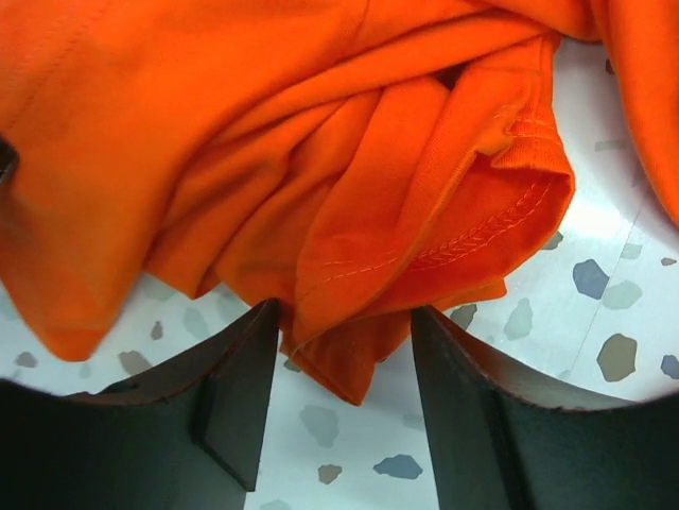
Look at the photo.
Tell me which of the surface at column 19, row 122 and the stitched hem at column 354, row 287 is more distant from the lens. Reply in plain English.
It would be the surface at column 19, row 122.
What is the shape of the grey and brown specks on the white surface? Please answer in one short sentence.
The specks are irregular and angular, like small stone chips.
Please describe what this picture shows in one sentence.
Two dark gripper fingers are positioned around the edge of a crumpled orange garment lying on a white surface with a speckled, terrazzo-like pattern.
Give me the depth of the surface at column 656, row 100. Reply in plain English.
4.8 inches.
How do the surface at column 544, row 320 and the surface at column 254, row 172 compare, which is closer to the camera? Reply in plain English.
Closer: the surface at column 254, row 172
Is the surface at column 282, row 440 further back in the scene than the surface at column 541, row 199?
yep
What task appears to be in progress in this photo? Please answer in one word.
Grasping
